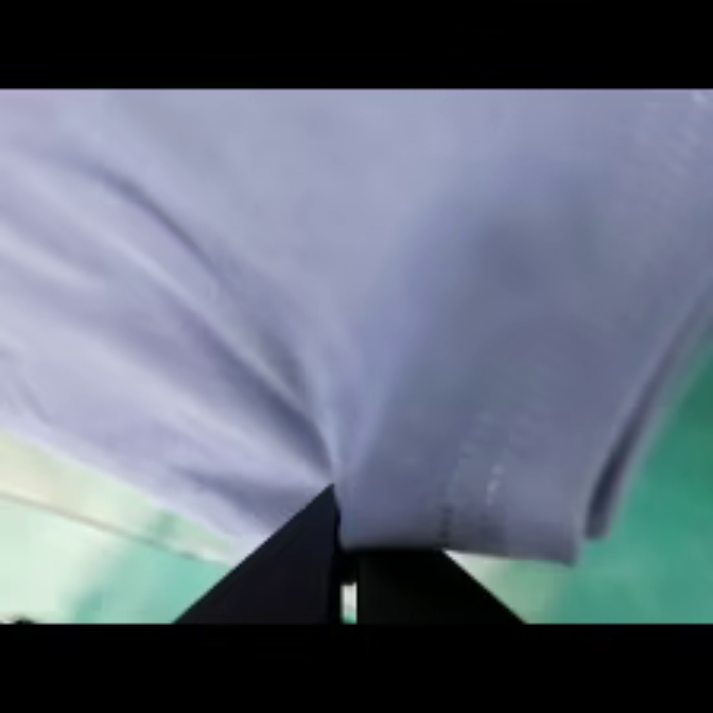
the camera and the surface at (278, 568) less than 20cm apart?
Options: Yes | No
Yes
